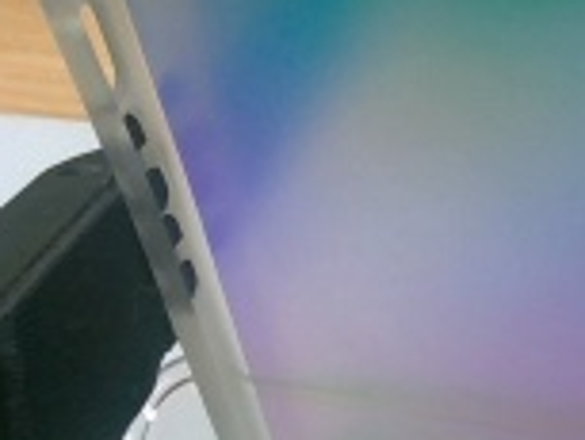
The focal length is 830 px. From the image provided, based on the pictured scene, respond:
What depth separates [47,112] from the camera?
11.97 inches

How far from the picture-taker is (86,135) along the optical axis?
0.259 m

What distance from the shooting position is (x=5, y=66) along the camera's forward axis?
1.057 ft

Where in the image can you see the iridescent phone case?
(533, 246)

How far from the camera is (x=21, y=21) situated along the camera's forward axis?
1.099ft
